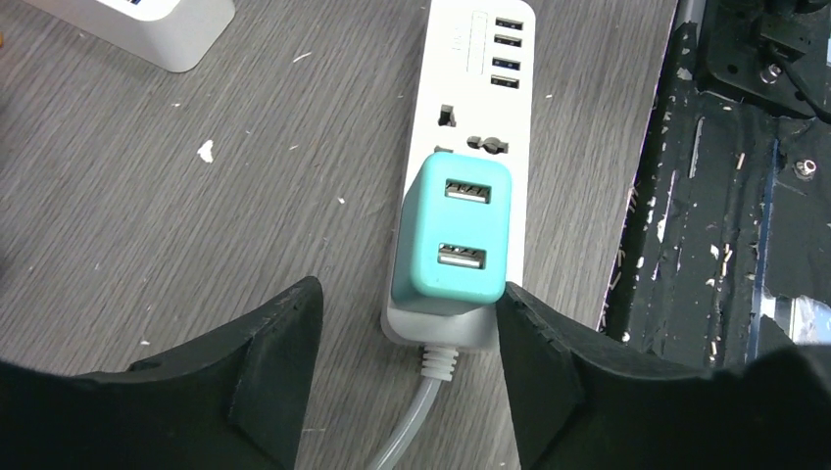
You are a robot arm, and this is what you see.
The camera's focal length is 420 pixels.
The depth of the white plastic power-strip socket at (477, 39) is 18 cm.
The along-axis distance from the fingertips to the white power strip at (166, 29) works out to 9 cm.
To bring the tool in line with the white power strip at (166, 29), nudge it left.
